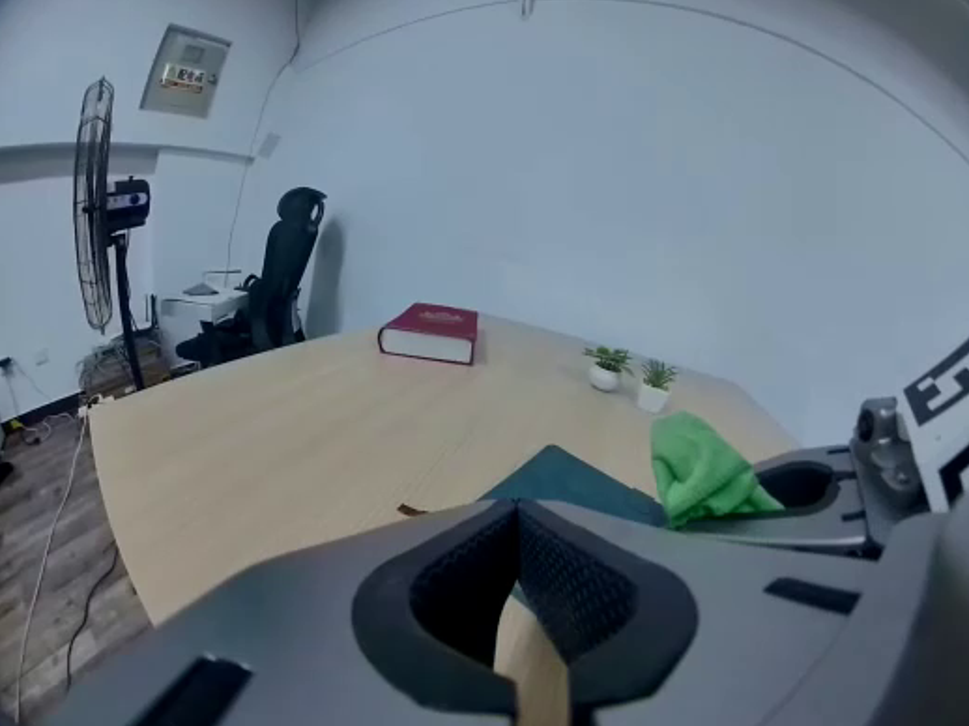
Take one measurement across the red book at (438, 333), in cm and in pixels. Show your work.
True span ≈ 17.0 cm
Endpoints: (383, 325), (476, 339)
Apparent span = √((476 - 383)² + (339 - 325)²) = 94 px
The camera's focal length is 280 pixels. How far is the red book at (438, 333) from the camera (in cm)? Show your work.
Depth = focal length × true span / apparent span = 280 × 17.0 / 94 = 50.6 cm
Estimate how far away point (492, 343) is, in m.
0.670
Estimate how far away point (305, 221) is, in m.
1.008
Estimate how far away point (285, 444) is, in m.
0.230
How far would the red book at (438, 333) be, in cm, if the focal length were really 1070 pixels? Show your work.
Depth = focal length × true span / apparent span = 1070 × 17.0 / 94 = 193.5 cm
